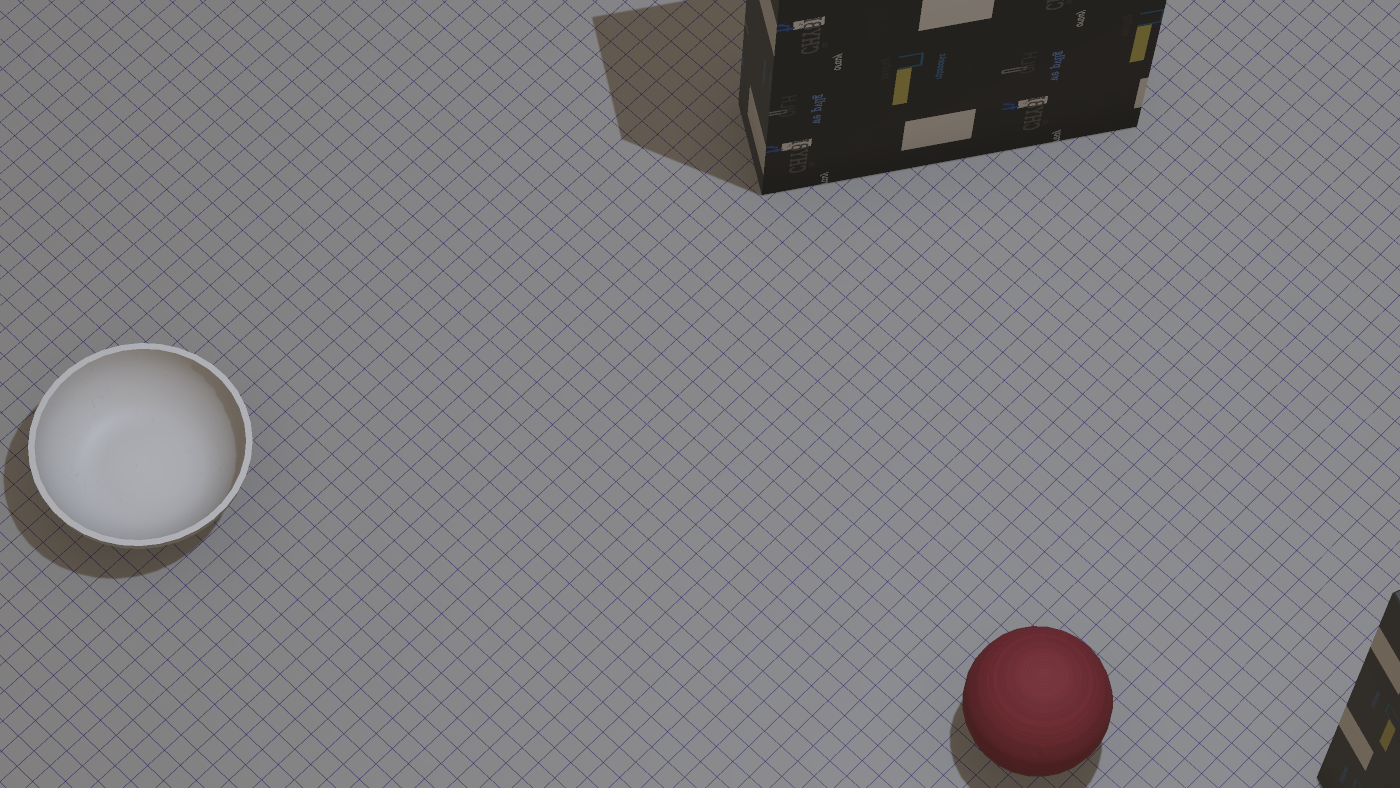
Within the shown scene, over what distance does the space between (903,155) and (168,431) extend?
37.6 cm

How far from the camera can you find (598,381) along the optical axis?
2.266m

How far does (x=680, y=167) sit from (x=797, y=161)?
0.063 m

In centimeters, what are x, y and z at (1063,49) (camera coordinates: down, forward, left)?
(-16.1, 224.4, -17.0)

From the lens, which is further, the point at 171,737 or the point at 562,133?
the point at 562,133

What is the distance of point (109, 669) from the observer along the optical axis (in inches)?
86.47

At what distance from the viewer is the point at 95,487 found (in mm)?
2231

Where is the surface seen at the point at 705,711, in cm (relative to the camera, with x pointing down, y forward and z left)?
(14.6, 219.6, -0.3)

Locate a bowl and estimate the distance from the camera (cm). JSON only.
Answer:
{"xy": [140, 445], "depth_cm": 224.1}

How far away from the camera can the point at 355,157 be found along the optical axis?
231.4 cm

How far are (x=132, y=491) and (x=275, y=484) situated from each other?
6.6cm

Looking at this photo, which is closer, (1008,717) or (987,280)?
(1008,717)

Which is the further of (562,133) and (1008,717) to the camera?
(562,133)

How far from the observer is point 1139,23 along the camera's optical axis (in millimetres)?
2237

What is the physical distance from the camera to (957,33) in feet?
7.241

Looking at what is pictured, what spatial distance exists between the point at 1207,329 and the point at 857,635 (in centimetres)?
23.3

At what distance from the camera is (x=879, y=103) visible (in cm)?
225.2

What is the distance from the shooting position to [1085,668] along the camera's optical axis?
7.036 ft
